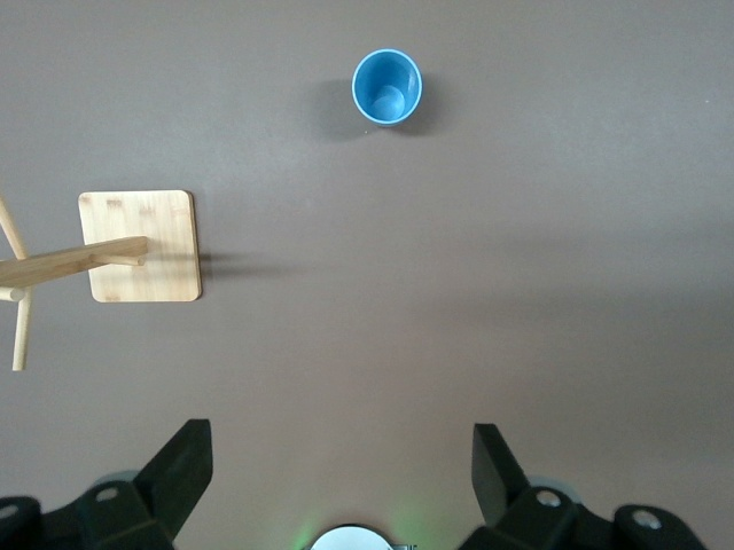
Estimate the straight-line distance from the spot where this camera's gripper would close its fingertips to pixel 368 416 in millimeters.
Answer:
548

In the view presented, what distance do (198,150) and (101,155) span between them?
0.461 feet

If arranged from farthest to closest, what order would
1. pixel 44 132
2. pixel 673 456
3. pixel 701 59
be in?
pixel 673 456 → pixel 44 132 → pixel 701 59

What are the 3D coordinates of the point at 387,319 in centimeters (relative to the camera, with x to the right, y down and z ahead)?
(2.4, 5.8, 65.8)

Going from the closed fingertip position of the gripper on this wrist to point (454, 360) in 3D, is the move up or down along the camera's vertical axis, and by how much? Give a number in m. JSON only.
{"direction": "down", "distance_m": 0.059}

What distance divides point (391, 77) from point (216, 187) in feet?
0.928

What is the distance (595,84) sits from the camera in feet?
1.916

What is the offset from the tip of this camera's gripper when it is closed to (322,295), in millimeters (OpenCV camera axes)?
(-60, -40, 489)

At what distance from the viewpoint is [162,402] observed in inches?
27.45

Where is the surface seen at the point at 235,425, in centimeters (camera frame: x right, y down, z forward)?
(-21.4, 23.1, 70.2)

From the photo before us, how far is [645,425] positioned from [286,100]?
719mm

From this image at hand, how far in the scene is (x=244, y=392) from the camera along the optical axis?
689 millimetres

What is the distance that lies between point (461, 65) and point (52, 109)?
564mm

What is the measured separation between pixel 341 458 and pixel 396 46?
613mm

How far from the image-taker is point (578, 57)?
0.578 m

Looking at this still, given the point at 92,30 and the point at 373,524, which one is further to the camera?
the point at 373,524

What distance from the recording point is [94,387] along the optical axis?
696mm

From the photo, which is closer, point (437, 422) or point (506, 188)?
point (506, 188)

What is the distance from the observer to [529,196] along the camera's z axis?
616 mm

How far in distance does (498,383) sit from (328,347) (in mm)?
263

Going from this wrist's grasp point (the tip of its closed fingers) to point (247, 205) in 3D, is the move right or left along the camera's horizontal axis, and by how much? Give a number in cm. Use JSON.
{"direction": "left", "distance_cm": 16.5}

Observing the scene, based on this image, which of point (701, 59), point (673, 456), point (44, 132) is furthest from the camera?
point (673, 456)

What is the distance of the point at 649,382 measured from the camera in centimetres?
66.7

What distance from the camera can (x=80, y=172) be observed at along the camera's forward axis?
0.627 m

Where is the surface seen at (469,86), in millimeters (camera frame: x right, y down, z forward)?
(132, -258, 590)

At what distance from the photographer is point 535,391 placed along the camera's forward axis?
2.214 feet
